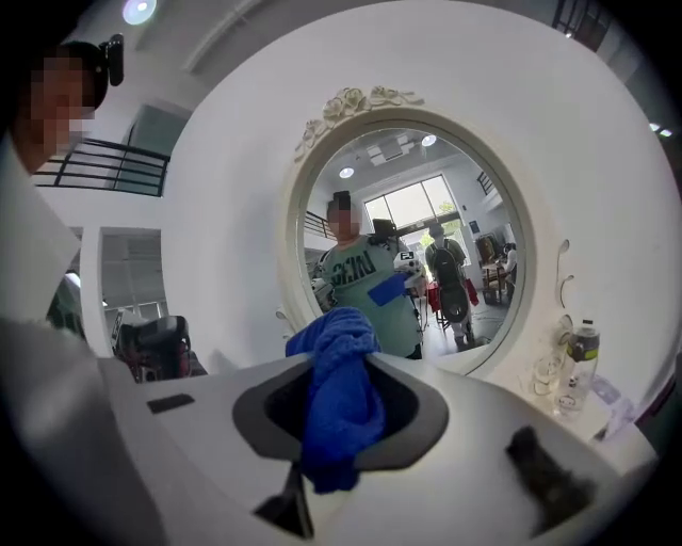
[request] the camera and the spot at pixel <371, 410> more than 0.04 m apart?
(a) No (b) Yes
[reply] b
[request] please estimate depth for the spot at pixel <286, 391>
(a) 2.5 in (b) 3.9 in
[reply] a
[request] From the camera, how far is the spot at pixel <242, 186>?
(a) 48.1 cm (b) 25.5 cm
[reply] a
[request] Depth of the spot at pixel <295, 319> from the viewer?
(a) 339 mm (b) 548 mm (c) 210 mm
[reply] a
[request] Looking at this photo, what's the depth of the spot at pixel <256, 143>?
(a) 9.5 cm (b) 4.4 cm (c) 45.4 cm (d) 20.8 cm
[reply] c
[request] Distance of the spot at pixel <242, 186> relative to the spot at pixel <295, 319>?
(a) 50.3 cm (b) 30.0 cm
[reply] a
